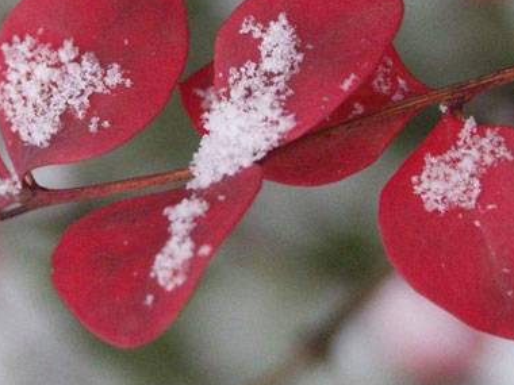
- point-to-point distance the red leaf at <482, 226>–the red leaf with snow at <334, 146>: 0.015 metres
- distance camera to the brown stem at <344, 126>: 0.141 metres
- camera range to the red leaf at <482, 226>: 0.138 metres
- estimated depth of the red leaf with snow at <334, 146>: 0.141 metres
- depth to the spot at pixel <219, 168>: 0.137 metres
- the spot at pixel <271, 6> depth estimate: 0.139 metres
